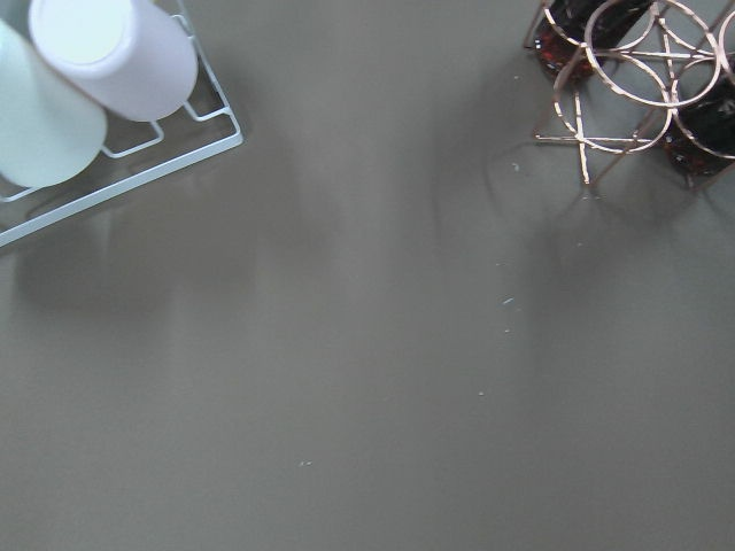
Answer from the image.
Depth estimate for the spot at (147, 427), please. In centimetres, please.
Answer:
37.7cm
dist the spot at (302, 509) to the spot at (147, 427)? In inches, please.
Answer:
4.9in
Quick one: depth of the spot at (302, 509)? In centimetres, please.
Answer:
36.4cm
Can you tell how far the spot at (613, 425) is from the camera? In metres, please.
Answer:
0.382m
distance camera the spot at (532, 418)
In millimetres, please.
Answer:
382mm
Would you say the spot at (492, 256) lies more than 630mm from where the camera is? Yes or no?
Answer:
no
